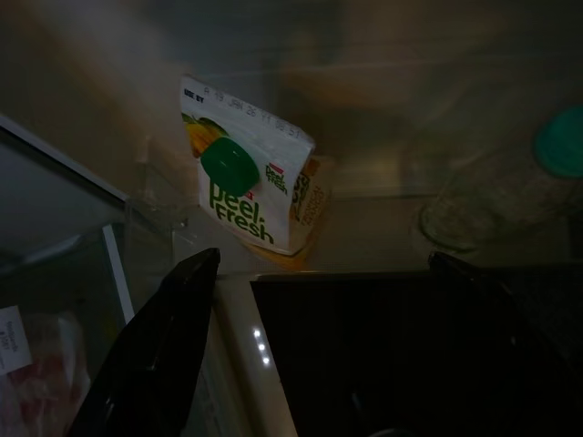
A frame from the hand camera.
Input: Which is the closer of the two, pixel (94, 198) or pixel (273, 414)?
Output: pixel (94, 198)
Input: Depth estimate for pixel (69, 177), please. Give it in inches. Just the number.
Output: 11.5
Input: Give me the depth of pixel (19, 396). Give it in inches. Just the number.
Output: 10.7
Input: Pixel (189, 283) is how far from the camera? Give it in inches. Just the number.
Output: 3.5
